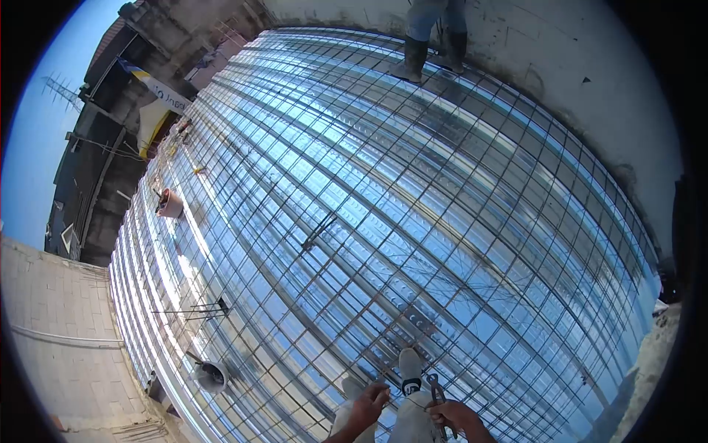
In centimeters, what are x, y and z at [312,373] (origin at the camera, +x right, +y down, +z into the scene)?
(-18.2, 79.1, 107.9)

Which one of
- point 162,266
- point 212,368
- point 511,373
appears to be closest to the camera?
point 511,373

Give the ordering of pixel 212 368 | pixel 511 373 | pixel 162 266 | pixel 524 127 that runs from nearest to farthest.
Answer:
1. pixel 511 373
2. pixel 524 127
3. pixel 212 368
4. pixel 162 266

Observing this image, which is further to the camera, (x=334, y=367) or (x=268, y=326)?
(x=268, y=326)

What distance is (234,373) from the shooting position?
1.18 meters

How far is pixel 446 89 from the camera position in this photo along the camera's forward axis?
1.18 m

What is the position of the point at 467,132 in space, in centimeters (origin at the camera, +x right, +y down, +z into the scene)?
(72.4, -58.7, 110.2)

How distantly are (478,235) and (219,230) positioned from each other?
1.64 m

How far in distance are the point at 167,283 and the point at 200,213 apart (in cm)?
80.0

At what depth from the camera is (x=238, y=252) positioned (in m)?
1.36

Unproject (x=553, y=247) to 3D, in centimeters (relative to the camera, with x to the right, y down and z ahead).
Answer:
(109.4, 8.2, 80.0)

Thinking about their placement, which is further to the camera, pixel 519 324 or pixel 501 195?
pixel 501 195

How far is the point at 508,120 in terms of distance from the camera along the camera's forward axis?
1.02 meters

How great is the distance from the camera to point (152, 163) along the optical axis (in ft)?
7.30

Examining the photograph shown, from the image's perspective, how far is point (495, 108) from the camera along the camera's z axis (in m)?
1.05

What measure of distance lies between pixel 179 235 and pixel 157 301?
72.5 cm

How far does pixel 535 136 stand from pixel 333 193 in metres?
1.32

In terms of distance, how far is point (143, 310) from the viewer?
1701mm

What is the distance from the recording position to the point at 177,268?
1.60 m

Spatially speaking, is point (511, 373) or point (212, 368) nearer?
point (511, 373)

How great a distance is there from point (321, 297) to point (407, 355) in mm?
536

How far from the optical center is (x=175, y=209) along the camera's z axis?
155.1cm

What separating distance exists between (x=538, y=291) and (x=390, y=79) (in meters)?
1.61
